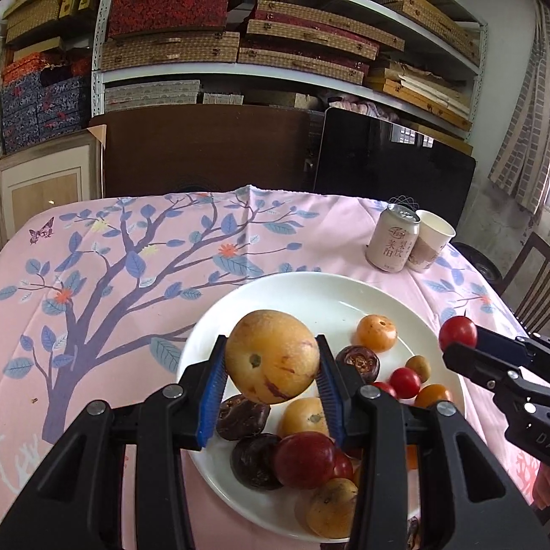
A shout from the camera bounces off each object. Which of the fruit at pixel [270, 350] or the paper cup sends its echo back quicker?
The fruit.
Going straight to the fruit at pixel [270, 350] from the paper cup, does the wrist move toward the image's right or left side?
Left.
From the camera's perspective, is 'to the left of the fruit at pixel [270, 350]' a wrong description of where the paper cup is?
Yes.
